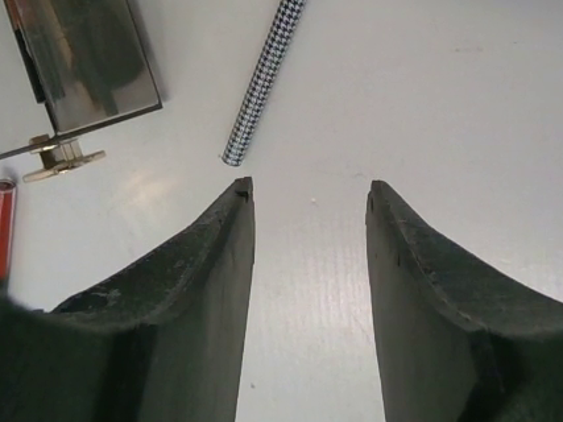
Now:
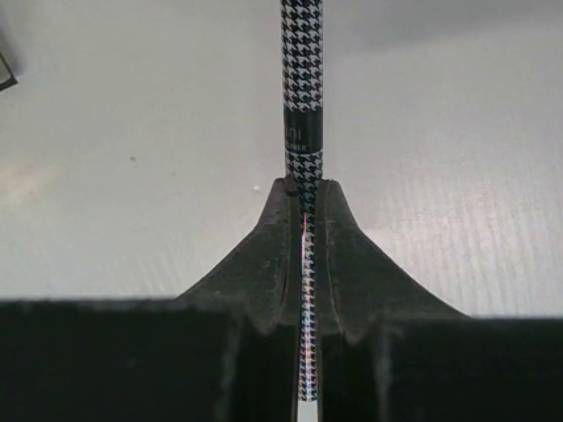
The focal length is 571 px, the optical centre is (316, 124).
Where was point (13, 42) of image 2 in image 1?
[166, 77]
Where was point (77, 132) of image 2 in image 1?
[198, 151]
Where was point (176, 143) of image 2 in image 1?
[272, 170]
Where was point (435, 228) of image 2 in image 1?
hidden
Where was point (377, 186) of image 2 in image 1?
hidden
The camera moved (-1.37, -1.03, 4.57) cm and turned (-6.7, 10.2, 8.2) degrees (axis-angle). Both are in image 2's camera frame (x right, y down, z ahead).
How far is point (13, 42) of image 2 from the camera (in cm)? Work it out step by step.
In image 1: (166, 77)
Lens distortion: small
Without the rotation = (166, 77) rotated by (6.7, -10.2, -8.2) degrees = (37, 35)
Shift in x = 37 - 13 = 24 px
Pixels from centre = 37 - 316 = -279 px
Depth = (focal length * move right - pixels from centre * move ahead) / shift = (571 * (-1.37) - (-279) * 4.57) / 24 = (-782.27 - (-1275.03)) / 24 = 492.76 / 24 = 20.5 cm
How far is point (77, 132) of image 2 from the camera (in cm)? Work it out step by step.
In image 1: (198, 151)
Lens distortion: small
Without the rotation = (198, 151) rotated by (6.7, -10.2, -8.2) degrees = (88, 109)
Shift in y = 109 - 132 = -23 px
Pixels from centre = 109 - 124 = -15 px
Depth = (focal length * move down - pixels from centre * move ahead) / shift = (571 * (-1.03) - (-15) * 4.57) / (-23) = (-588.13 - (-68.55)) / (-23) = -519.58 / (-23) = 22.6 cm
